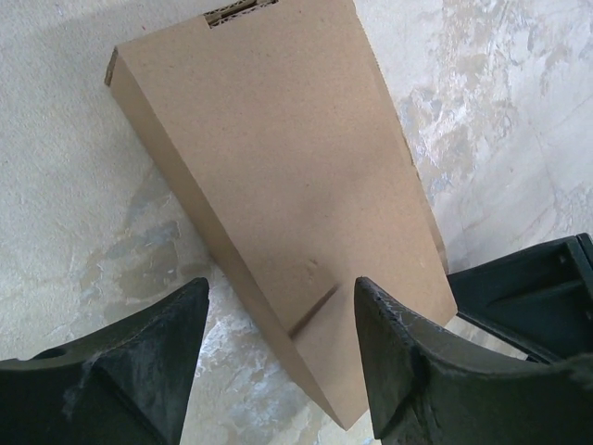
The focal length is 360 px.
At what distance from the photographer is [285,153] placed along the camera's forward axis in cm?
13.6

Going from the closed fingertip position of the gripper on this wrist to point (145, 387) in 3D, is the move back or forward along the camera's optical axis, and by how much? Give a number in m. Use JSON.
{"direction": "back", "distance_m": 0.063}

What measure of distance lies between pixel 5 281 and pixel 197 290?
0.079 meters

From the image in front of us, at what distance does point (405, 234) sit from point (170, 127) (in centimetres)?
11.2

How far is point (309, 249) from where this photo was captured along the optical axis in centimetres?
14.5

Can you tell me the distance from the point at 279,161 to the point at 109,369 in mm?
89

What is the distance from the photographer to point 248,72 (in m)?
0.127

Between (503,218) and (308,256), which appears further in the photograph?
(503,218)

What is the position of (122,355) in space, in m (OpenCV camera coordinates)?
(-0.037, 0.027, 0.074)

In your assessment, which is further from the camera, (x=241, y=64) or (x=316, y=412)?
(x=316, y=412)

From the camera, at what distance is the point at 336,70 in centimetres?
13.9

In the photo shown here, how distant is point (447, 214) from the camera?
0.901ft

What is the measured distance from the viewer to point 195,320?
0.126 m

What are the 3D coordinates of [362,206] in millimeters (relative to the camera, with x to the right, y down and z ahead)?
(26, -8, 155)

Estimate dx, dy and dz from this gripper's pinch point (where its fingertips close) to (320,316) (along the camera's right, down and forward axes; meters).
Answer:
(0.016, 0.013, 0.002)

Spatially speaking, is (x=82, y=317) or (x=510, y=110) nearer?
(x=82, y=317)

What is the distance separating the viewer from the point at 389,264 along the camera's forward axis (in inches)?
6.59

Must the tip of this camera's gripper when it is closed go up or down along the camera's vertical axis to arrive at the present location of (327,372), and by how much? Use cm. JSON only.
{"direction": "down", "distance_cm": 3.8}

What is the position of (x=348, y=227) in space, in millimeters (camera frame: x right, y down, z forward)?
(20, 1, 153)

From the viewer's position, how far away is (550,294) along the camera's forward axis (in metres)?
0.188

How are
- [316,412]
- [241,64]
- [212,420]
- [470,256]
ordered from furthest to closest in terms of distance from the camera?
[470,256] > [316,412] > [212,420] > [241,64]

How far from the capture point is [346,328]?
15.8cm

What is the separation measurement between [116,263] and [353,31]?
0.139 metres

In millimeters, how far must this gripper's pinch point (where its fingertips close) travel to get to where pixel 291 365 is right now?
58

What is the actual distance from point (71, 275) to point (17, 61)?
8.5 cm

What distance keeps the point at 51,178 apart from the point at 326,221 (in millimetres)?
112

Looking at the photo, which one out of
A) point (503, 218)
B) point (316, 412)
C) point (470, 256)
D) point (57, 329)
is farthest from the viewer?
point (503, 218)
